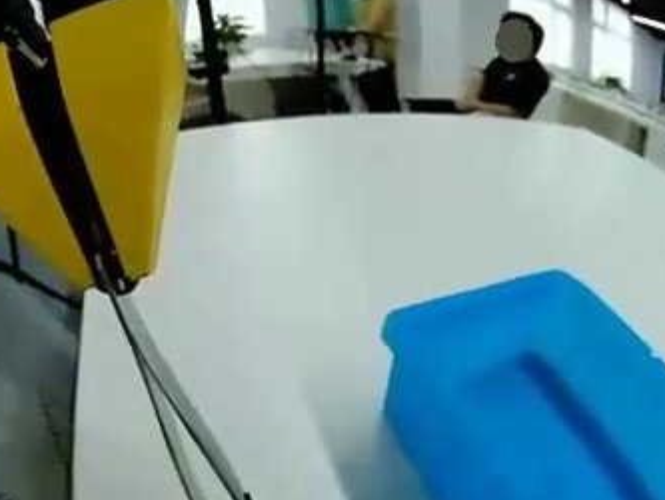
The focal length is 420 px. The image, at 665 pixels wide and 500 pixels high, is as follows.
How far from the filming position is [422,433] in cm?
15.2

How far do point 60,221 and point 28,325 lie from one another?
18.1 centimetres

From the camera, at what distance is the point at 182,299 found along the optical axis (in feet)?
0.836

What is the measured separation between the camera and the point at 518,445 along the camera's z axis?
17.1 centimetres

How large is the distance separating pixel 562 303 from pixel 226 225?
0.262 m

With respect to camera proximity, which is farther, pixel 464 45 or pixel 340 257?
pixel 464 45

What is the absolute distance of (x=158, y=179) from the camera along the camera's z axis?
0.198ft

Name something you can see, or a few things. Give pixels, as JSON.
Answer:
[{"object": "tweezers", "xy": [178, 415]}]

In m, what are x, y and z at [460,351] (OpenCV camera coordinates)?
(0.063, 0.045, 0.191)

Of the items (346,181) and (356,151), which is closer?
(346,181)

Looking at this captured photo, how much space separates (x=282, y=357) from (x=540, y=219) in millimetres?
325

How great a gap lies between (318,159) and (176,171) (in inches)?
6.79

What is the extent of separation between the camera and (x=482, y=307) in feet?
0.612

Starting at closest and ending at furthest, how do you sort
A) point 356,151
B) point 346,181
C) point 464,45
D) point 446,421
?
point 446,421
point 346,181
point 356,151
point 464,45

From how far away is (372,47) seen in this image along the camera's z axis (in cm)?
230.5

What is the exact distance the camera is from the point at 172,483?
0.472 ft

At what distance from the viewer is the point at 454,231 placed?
36.1 centimetres

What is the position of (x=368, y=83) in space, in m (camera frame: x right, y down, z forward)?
(0.259, -1.021, 2.447)
